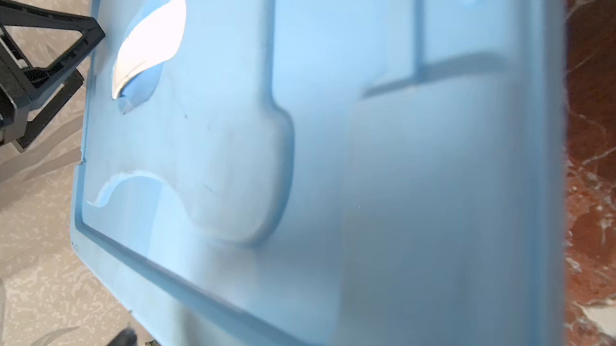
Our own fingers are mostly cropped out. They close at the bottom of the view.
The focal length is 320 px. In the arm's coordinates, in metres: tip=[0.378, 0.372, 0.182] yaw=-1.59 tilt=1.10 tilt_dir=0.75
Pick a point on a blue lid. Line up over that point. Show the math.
Blue lid: at (364, 29)
Spot straight below the gripper: (264, 344)
Error right in the picture ≈ 0.050 m
Error up in the picture ≈ 0.066 m
Picture right, in the arm's axes = (cos(yaw), sin(yaw)) = (cos(-1.59), sin(-1.59)) = (-0.019, -1.000)
Picture up, in the arm's axes = (-sin(yaw), cos(yaw)) = (1.000, -0.019)
Move = error right × picture right + error up × picture up = 0.050 × (-0.019, -1.000) + 0.066 × (1.000, -0.019) = (0.065, -0.051) m
New position = tip + move = (0.378, 0.372) + (0.065, -0.051) = (0.443, 0.321) m
Length of the move = √(0.065² + (-0.051)²) = 0.083 m
Lined up before moving (within 0.02 m)? 0.083 ≥ 0.02, so no
